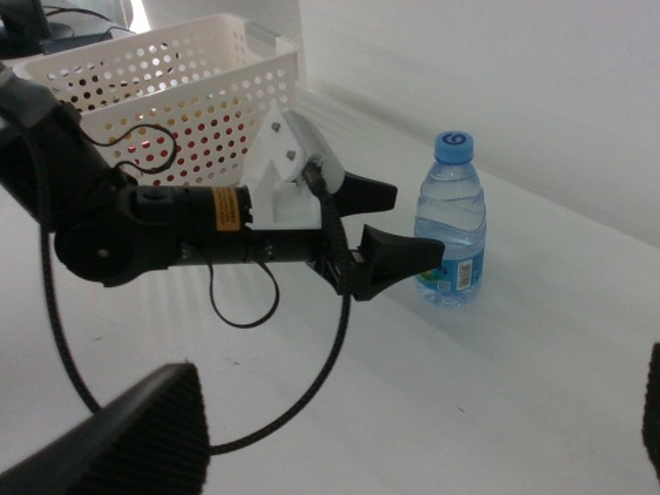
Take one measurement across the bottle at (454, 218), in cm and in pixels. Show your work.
Real size ≈ 6.0 cm
Opposite edges: (415, 218), (484, 218)
Size in the image = 484 − 415 = 69 px
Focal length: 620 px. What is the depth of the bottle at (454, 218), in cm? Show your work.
Depth = focal length × real size / size in the image = 620 × 6.0 / 69 = 53.9 cm
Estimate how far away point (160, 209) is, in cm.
39.5
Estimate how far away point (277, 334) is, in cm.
56.9
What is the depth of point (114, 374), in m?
0.534
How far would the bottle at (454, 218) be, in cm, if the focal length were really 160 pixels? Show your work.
Depth = focal length × real size / size in the image = 160 × 6.0 / 69 = 13.9 cm
